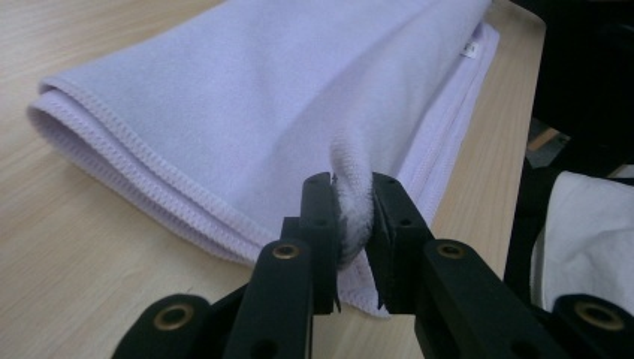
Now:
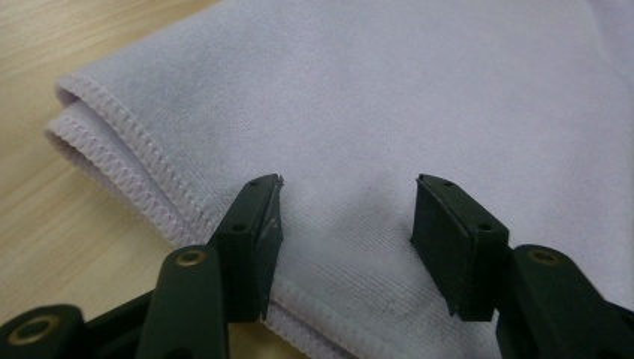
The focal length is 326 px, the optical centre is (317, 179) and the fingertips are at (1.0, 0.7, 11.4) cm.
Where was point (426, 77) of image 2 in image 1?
[321, 81]
